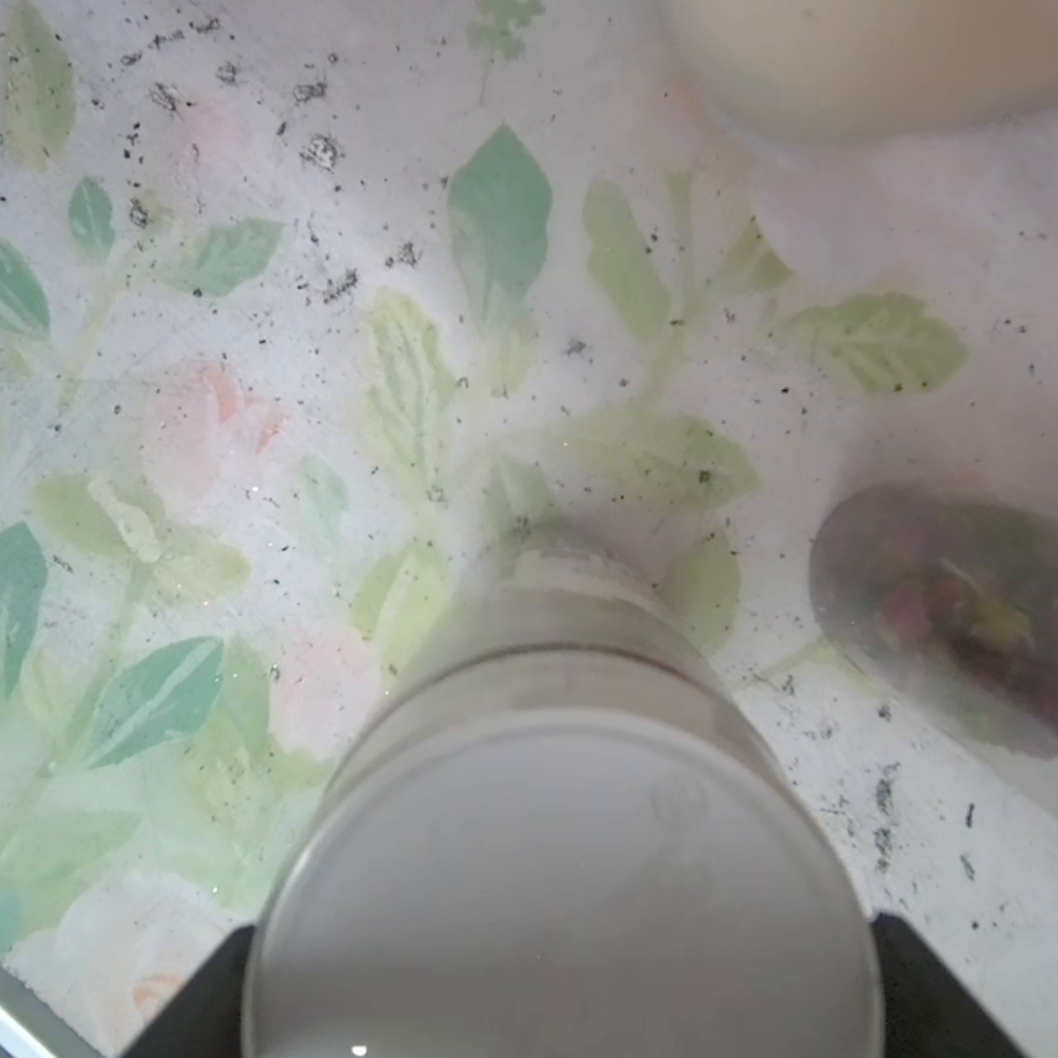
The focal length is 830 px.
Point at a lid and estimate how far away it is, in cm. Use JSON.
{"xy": [562, 990], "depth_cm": 8.3}
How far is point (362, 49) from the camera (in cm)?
23.7
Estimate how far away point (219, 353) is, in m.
0.243
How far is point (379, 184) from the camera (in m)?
0.239
